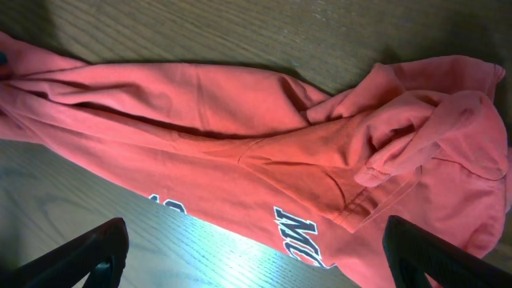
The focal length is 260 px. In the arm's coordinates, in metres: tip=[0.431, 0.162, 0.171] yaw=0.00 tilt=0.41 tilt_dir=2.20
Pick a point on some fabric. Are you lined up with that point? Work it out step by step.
Fabric: at (290, 163)
Going straight down, the gripper lands at: (295, 163)
Error right in the image ≈ -0.005 m
Error up in the image ≈ -0.001 m
Image right, in the arm's axes = (cos(yaw), sin(yaw)) = (cos(0.00), sin(0.00)) = (1.000, 0.000)
Image up, in the arm's axes = (-sin(yaw), cos(yaw)) = (0.000, 1.000)
Move = error right × image right + error up × image up = -0.005 × (1.000, 0.000) + (-0.001) × (0.000, 1.000) = (-0.005, -0.001) m
Goal = tip + move = (0.431, 0.162) + (-0.005, -0.001) = (0.426, 0.161) m
Length of the move = √((-0.005)² + (-0.001)²) = 0.005 m
Lined up (within 0.02 m)? 0.005 < 0.02, so yes
